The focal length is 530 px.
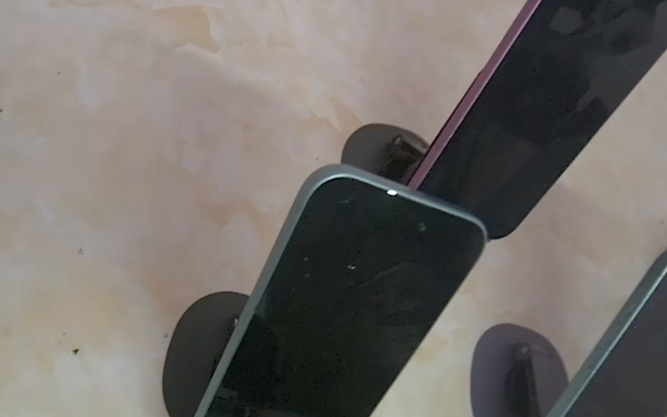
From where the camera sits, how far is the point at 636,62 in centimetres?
28.9

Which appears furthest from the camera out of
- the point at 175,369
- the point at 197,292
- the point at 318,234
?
the point at 197,292

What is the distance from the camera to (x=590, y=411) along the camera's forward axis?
1.005ft

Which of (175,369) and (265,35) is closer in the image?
(175,369)

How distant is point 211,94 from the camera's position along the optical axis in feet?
1.060

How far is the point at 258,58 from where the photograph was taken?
0.349m

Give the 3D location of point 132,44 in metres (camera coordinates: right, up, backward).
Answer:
(-0.118, 0.089, -0.307)

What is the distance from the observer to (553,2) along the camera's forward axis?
0.264m

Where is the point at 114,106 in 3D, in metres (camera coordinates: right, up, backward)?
(-0.123, 0.054, -0.289)

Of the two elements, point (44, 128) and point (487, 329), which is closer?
point (44, 128)

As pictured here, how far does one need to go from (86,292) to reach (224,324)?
2.95 inches

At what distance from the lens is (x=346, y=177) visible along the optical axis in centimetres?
17.2

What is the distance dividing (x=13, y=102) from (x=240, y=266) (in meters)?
0.146

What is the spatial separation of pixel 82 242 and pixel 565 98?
24.4 centimetres

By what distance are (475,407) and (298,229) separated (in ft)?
0.747

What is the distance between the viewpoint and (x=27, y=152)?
25.5cm

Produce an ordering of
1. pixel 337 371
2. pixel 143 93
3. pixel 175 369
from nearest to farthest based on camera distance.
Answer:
pixel 337 371 → pixel 175 369 → pixel 143 93

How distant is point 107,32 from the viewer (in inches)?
11.85

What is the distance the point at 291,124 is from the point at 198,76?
0.064 meters

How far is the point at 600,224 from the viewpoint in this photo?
0.460 meters

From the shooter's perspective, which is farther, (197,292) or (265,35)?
(265,35)

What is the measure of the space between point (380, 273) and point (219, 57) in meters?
0.198

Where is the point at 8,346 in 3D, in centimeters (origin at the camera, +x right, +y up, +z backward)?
(-15.4, -6.0, -22.0)
